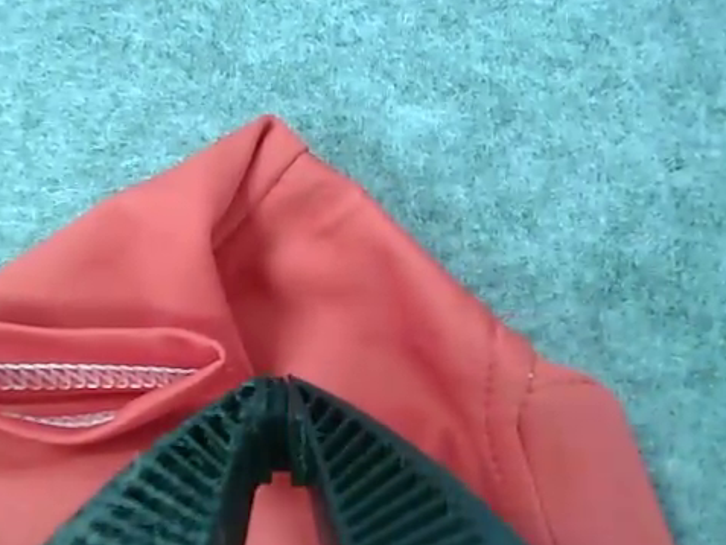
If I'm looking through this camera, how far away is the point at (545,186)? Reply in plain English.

The depth of the point at (545,186) is 5.9 in.

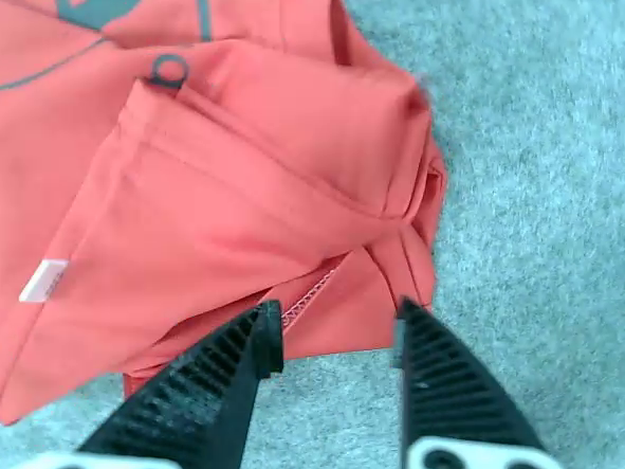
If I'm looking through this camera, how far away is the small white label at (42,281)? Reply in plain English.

The depth of the small white label at (42,281) is 7.3 in.

